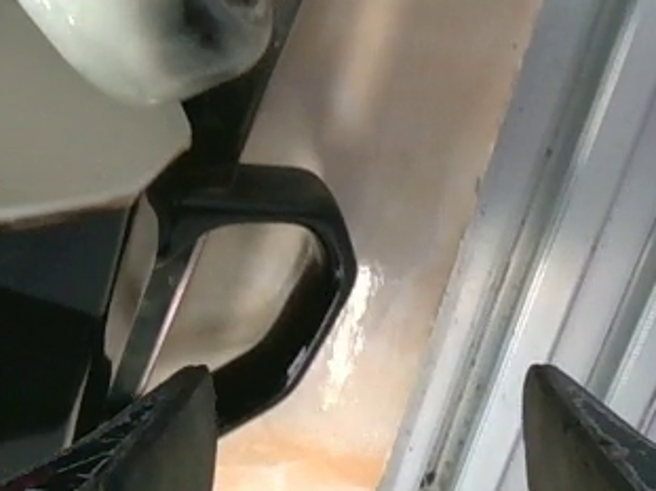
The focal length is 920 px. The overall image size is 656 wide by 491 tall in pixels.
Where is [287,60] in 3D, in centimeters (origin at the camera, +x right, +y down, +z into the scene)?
(-0.7, -3.2, 16.1)

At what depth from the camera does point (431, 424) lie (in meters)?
0.193

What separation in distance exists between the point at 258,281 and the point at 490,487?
8.2 centimetres

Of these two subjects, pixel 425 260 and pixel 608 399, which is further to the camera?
pixel 608 399

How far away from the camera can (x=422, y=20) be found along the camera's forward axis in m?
0.156

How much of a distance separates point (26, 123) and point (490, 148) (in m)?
0.082

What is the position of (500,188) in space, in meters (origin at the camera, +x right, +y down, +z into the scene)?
(0.033, -0.011, 0.170)

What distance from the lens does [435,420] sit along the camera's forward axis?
19.3 centimetres

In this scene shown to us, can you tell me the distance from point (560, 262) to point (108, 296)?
10.3 cm

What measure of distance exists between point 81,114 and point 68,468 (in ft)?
0.159

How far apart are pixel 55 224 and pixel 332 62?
6.8 centimetres

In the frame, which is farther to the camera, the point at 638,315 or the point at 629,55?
the point at 638,315

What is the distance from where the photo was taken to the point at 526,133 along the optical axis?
166mm

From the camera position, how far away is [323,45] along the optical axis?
0.159 meters

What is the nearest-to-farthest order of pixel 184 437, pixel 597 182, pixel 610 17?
1. pixel 184 437
2. pixel 610 17
3. pixel 597 182

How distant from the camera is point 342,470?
19.6 centimetres

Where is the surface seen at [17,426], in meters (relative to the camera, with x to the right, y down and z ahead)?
(-0.039, 0.023, 0.119)

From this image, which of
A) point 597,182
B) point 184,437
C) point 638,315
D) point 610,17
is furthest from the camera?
point 638,315

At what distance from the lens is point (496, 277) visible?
181mm

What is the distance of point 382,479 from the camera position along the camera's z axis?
196 mm

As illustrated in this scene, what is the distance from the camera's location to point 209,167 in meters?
0.158

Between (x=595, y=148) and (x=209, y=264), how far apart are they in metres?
0.078

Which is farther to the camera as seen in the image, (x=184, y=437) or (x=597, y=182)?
(x=597, y=182)
